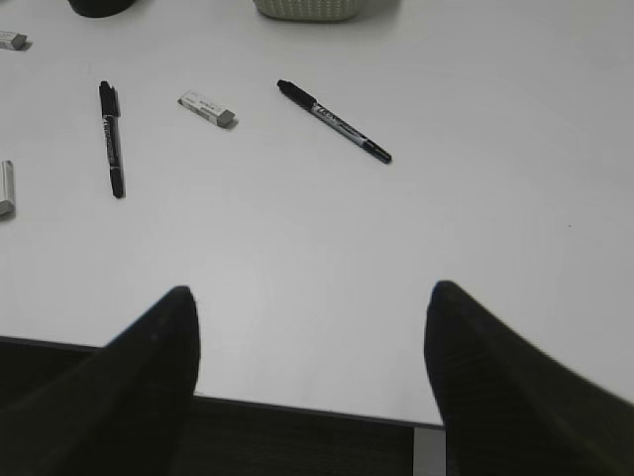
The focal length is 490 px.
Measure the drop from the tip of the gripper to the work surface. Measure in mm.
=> 223mm
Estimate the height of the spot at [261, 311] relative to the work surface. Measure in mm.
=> 0mm
